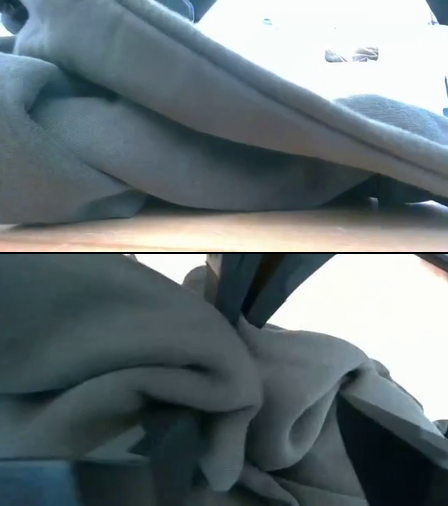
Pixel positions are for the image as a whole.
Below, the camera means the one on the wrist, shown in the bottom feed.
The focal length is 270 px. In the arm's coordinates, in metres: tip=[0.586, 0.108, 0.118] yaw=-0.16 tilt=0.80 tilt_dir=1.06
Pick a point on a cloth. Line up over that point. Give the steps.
Cloth: at (144, 371)
Where the gripper would land: (267, 405)
Gap right in the picture ≈ -0.049 m
Gap up in the picture ≈ 0.006 m
Picture right, in the arm's axes = (cos(yaw), sin(yaw)) = (cos(-0.16), sin(-0.16)) = (0.987, -0.159)
Picture up, in the arm's axes = (-sin(yaw), cos(yaw)) = (0.159, 0.987)
Move = gap right × picture right + gap up × picture up = -0.049 × (0.987, -0.159) + 0.006 × (0.159, 0.987) = (-0.047, 0.014) m
New position = tip + move = (0.586, 0.108) + (-0.047, 0.014) = (0.539, 0.122) m
Length of the move = √((-0.047)² + 0.014²) = 0.049 m
Lined up to begin with (within 0.02 m)? 0.049 ≥ 0.02, so no
